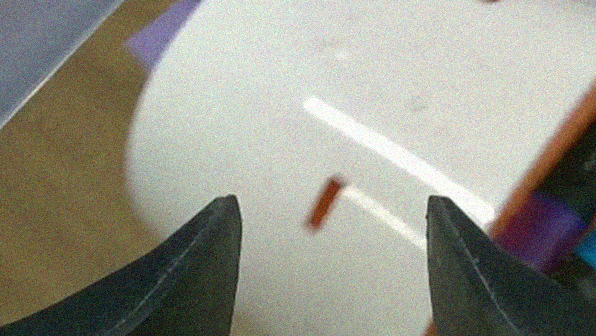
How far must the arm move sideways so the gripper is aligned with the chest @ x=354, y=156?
right 0.5 cm

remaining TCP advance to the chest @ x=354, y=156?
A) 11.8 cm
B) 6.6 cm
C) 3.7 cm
B

